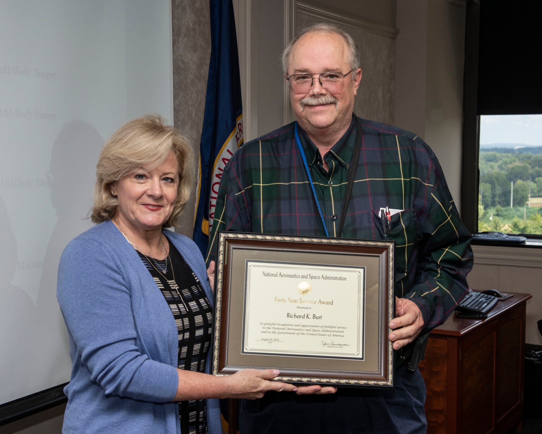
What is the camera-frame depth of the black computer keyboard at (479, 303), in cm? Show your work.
Opposite edges: (458, 304), (495, 303)
Actual span parallel to the image plane ≈ 21.2 cm
Apparent span = √((495 - 458)² + (304 - 303)²) = 37 px
Focal length ≈ 520 px
Distance from the camera = focal length × actual span / apparent span = 520 × 21.2 / 37 = 297.9 cm
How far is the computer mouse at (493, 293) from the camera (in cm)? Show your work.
Opposite edges: (483, 290), (503, 295)
Actual span parallel to the image plane ≈ 12.9 cm
Apparent span = √((503 - 483)² + (295 - 290)²) = 21 px
Distance from the camera = focal length × actual span / apparent span = 520 × 12.9 / 21 = 319.4 cm
